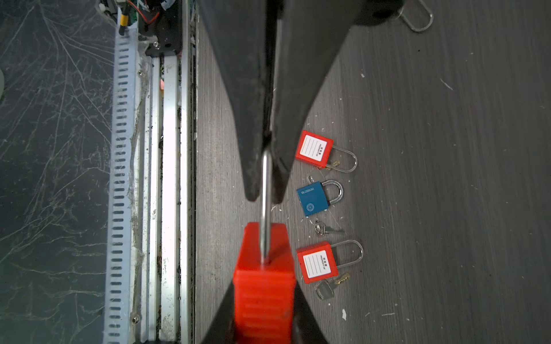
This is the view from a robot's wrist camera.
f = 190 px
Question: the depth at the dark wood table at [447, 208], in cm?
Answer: about 26.3 centimetres

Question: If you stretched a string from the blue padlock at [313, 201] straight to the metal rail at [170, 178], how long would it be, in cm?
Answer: about 21.8 centimetres

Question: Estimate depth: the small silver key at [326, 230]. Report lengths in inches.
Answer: about 10.7 inches

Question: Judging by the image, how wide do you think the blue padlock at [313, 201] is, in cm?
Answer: about 3.7 centimetres

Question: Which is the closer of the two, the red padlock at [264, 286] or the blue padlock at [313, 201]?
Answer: the red padlock

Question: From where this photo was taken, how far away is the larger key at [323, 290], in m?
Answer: about 0.265 metres

